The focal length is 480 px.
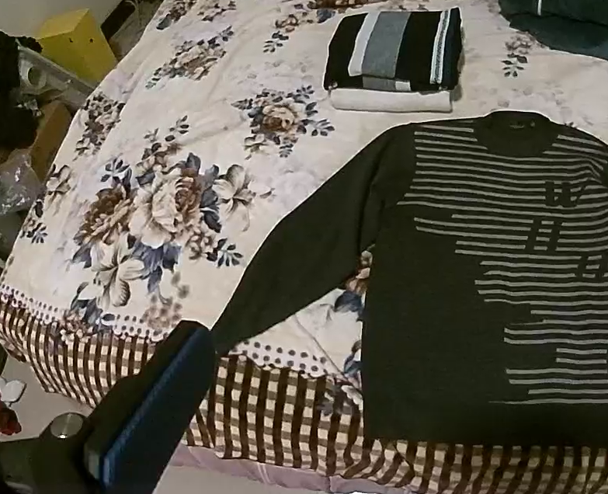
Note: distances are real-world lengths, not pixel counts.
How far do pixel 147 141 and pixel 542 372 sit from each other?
92.8 centimetres

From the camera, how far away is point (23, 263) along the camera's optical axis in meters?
0.951

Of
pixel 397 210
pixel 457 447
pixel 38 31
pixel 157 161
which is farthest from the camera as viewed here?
pixel 38 31

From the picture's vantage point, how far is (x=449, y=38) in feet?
3.001

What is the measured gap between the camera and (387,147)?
0.898m

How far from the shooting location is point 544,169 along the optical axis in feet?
2.636

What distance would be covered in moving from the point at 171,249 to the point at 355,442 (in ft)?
1.566

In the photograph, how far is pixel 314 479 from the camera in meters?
0.726

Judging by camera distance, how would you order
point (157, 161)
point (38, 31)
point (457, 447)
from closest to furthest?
point (457, 447), point (157, 161), point (38, 31)

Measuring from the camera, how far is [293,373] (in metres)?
0.730

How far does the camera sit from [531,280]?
0.713m

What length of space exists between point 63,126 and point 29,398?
1.018 m

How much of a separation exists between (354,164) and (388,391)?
43.1 cm

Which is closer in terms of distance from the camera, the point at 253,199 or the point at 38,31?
the point at 253,199

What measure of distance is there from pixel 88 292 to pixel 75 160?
377mm

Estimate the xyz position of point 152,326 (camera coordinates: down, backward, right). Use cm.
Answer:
(14.5, -81.4, -27.4)

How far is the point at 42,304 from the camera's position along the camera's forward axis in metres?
0.883

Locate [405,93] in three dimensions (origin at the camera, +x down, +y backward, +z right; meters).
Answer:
(-0.309, -0.905, 0.201)

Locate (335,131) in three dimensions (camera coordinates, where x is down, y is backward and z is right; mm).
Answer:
(-234, -948, 61)

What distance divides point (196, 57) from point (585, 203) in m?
0.991

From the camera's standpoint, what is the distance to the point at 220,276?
0.837m

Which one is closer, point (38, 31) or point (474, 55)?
point (474, 55)

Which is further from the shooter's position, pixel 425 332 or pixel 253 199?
pixel 253 199
